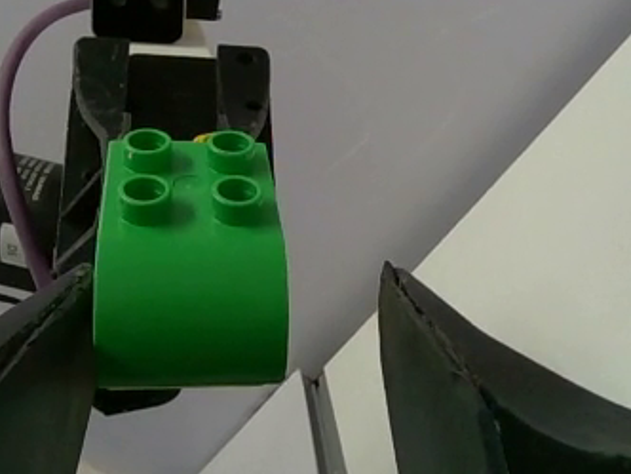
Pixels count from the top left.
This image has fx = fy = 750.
Under 1cm from my fingertips to the green brick? Reply YES or NO.
NO
